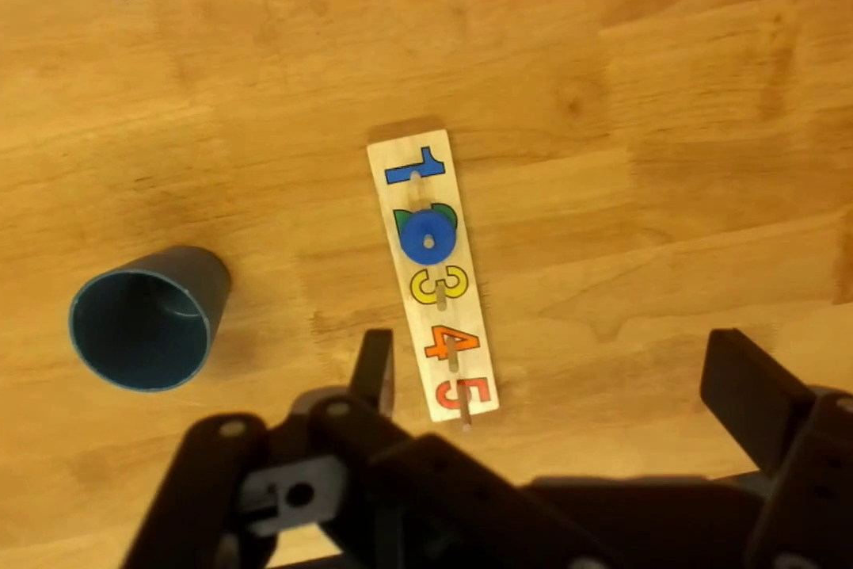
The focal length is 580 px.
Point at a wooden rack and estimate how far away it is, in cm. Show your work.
Pixel: (430, 318)
Opposite edges: (406, 136), (464, 416)
Size in pixels = sqrt((464 - 406)^2 + (416 - 136)^2) = 286 px
Actual size: about 20.5 cm
Distance from the camera = focal length * actual size / size in pixels = 580 * 20.5 / 286 = 41.6 cm
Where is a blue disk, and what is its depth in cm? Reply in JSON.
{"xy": [416, 250], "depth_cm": 38.4}
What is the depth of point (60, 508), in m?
0.444
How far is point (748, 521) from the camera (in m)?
0.087
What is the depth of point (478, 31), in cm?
35.7
